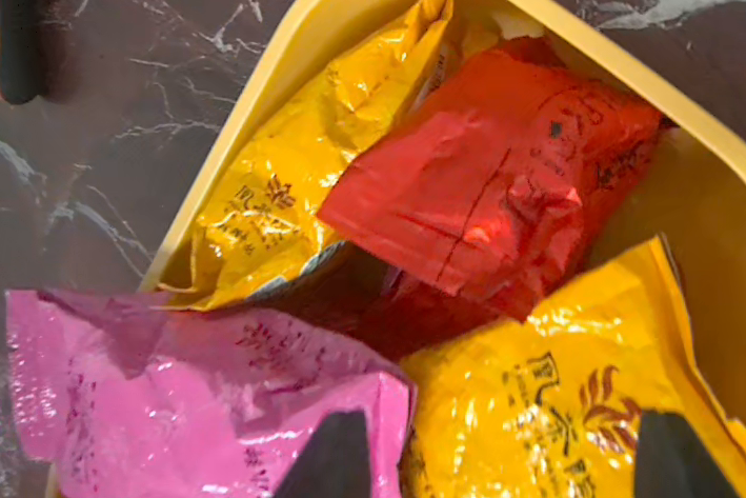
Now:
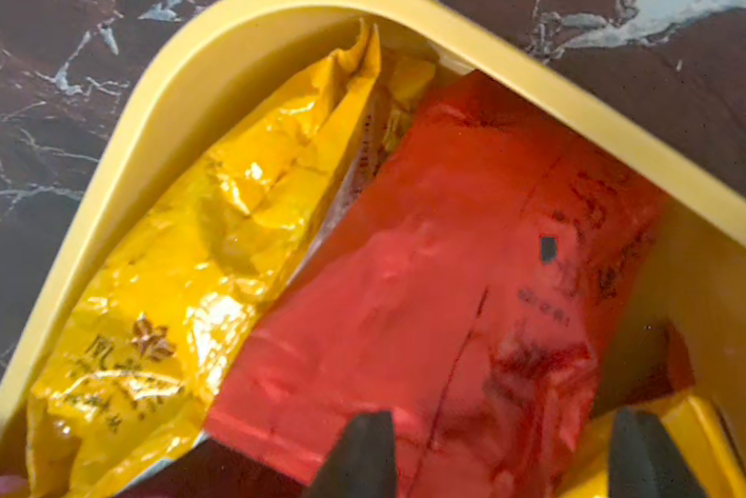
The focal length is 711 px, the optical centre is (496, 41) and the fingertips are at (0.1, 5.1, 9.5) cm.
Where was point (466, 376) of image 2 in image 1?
[489, 198]
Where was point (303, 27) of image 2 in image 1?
out of view
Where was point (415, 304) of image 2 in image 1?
[459, 156]
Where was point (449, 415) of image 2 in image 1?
[474, 221]
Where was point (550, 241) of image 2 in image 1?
[557, 125]
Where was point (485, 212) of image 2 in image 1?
[514, 103]
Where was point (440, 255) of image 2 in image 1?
[480, 127]
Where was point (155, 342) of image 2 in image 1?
[281, 195]
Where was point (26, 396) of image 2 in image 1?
[192, 226]
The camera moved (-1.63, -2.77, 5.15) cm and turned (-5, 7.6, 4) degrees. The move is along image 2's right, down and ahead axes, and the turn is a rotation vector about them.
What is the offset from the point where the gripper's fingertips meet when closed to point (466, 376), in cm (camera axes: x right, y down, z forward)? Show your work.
In image 1: (489, 198)
Lens distortion: small
Without the rotation = (489, 198) rotated by (5, -7.6, -4) degrees = (404, 138)
Parallax in y = 138 − 376 = -238 px
Pixels from centre = 138 − 41 = 97 px
Depth = (focal length × move down − pixels from centre × move ahead) / parallax = (711 × (-2.77) − 97 × 5.15) / (-238) = (-1969.47 − 499.55) / (-238) = -2469.02 / (-238) = 10.4 cm
Right of the camera ≈ -0.4 cm
Down from the camera ≈ 4.6 cm
From the fingertips = (right, down, depth) − fingertips = (-0.4, 4.6, 10.4) − (0.1, 5.1, 9.5) = (-0.5, -0.5, 0.9) cm
Between the fingers? maybe
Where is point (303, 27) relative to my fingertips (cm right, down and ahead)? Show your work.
In image 1: out of view, so can't triangulate
Depth by eye ≈ 14.2 cm
Right of the camera = (x − centre x) × depth / focal length = (303 − 496) × 14.2 / 711 = -3.9 cm
Down from the camera = (y − centre y) × depth / focal length = (27 − 41) × 14.2 / 711 = -0.3 cm
From the fingertips = (right, down, depth) − fingertips = (-3.9, -0.3, 14.2) − (0.1, 5.1, 9.5) = (-4.0, -5.4, 4.7) cm
Between the fingers? no
